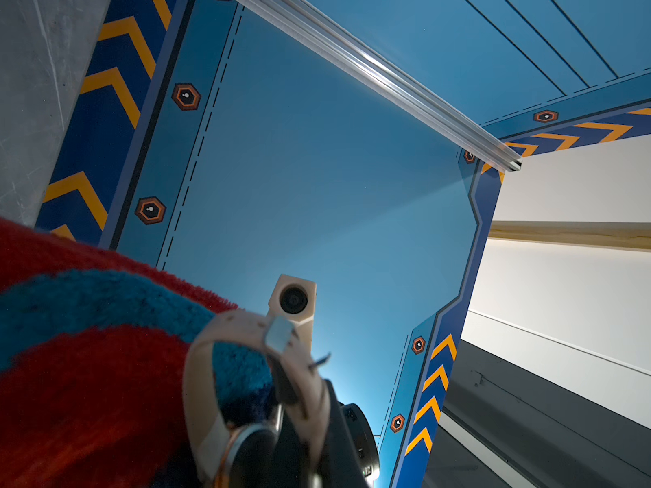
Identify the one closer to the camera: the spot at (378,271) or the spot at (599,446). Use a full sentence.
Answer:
Comparing the spot at (378,271) and the spot at (599,446), the smaller distance from the camera belongs to the spot at (378,271).
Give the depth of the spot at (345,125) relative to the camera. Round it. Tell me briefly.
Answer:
The spot at (345,125) is at a depth of 60 centimeters.
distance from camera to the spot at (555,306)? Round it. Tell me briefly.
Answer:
The depth at the spot at (555,306) is 155 centimeters.
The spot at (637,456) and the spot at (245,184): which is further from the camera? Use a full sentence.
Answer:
Depth comparison of the spot at (637,456) and the spot at (245,184): the farther is the spot at (637,456).
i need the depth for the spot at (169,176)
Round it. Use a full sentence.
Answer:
The camera's distance to the spot at (169,176) comes out to 47 centimeters.
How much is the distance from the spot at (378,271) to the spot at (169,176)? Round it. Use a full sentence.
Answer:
The real-world distance between the spot at (378,271) and the spot at (169,176) is approximately 48 centimeters.
